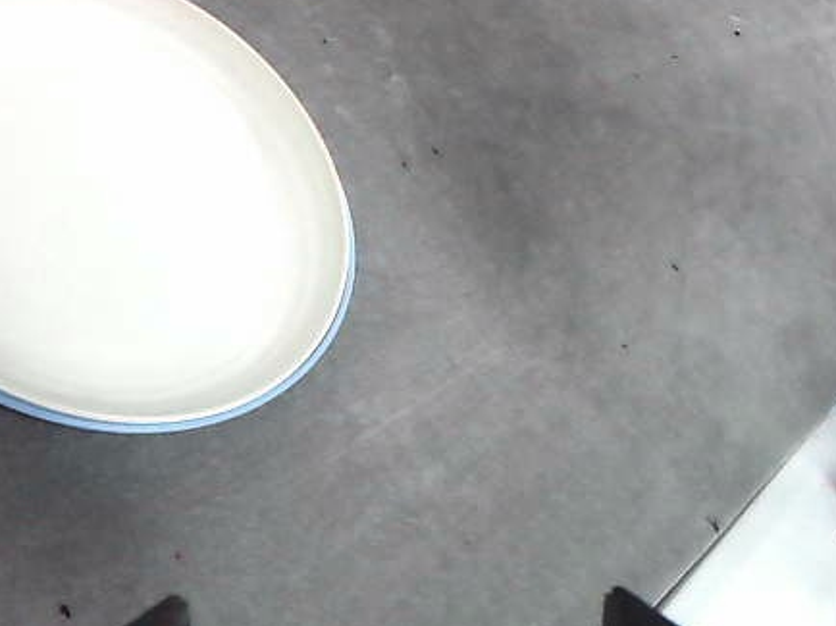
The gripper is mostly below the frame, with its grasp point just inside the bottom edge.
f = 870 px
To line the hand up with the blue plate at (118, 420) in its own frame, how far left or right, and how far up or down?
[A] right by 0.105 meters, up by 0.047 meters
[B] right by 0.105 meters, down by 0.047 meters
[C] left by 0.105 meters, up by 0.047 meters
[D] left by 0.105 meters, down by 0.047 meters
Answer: [D]
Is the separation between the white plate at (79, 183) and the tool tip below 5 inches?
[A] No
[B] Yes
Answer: [A]
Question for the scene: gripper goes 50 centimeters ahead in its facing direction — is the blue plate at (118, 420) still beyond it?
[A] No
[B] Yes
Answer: [A]
